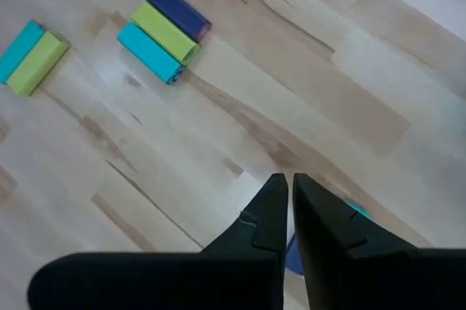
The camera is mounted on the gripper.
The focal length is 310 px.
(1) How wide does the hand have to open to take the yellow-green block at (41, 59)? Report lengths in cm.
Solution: 2.8 cm
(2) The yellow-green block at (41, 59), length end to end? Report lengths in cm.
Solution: 7.7 cm
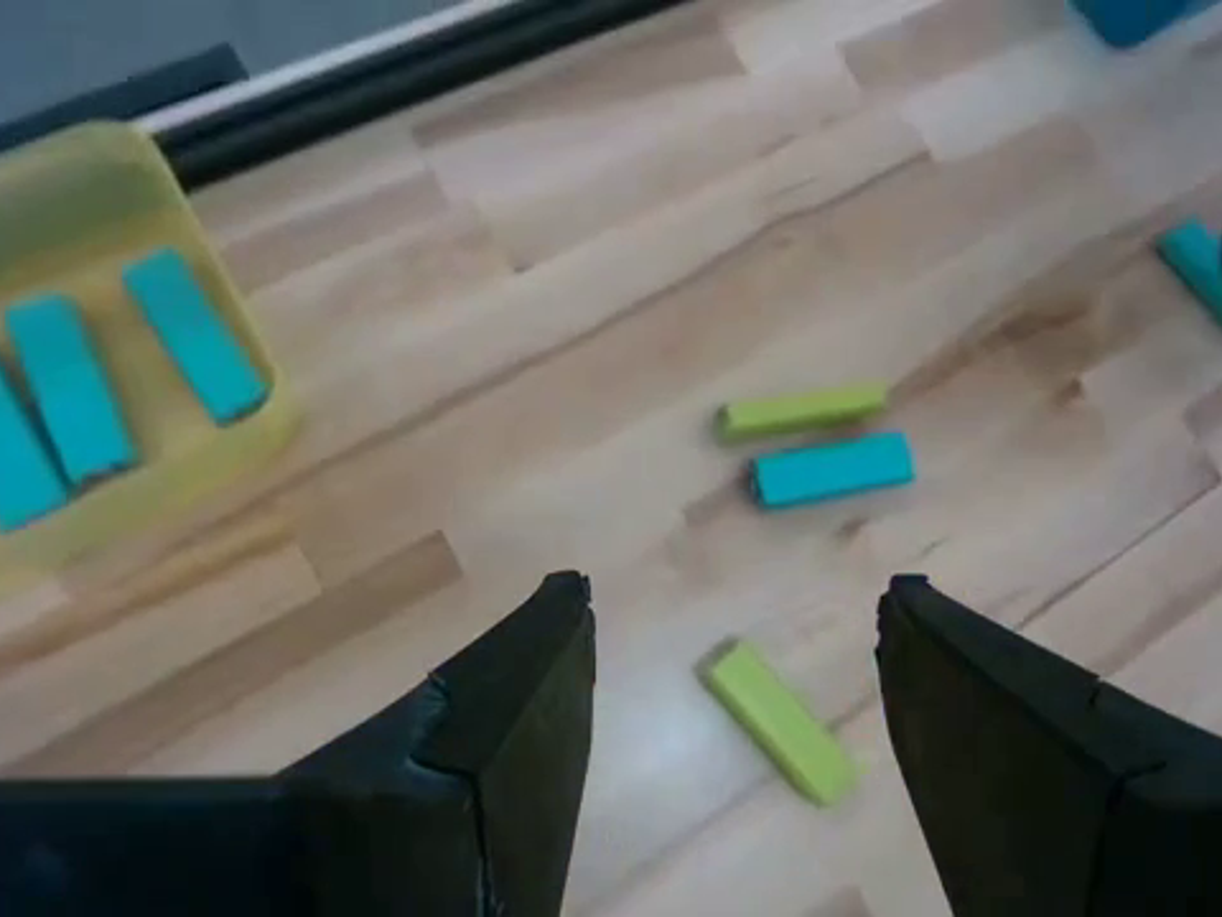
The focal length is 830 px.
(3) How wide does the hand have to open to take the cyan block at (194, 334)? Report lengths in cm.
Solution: 2.4 cm
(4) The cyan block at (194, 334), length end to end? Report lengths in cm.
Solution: 7.8 cm
